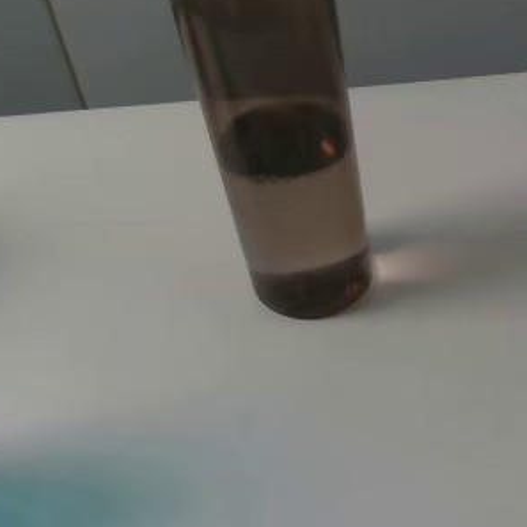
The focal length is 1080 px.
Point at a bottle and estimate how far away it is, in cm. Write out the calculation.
Location: (268, 100)
Edges: (214, 143), (349, 124)
Size in the image = sqrt((349 - 214)**2 + (143 - 124)**2) = 136 px
Physical size ~ 5.7 cm
Depth = focal length * physical size / size in the image = 1080 * 5.7 / 136 = 45.3 cm
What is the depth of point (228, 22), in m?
0.407
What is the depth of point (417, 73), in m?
0.775
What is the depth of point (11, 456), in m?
0.488
